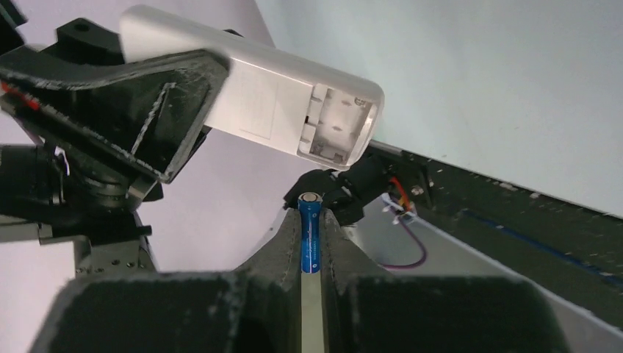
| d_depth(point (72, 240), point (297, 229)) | 0.140 metres |
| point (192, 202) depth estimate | 0.686 metres |
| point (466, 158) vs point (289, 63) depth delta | 0.175 metres |
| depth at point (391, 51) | 0.328 metres |
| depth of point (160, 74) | 0.150 metres |
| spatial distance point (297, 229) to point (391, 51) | 0.277 metres |
